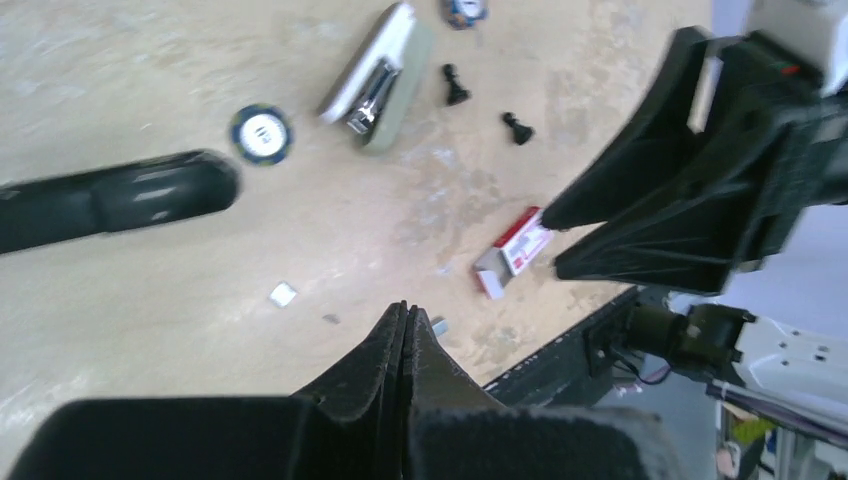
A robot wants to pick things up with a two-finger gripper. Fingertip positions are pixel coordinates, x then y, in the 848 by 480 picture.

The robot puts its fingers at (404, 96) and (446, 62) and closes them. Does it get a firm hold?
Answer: No

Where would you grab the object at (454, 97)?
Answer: [[437, 91], [467, 84]]

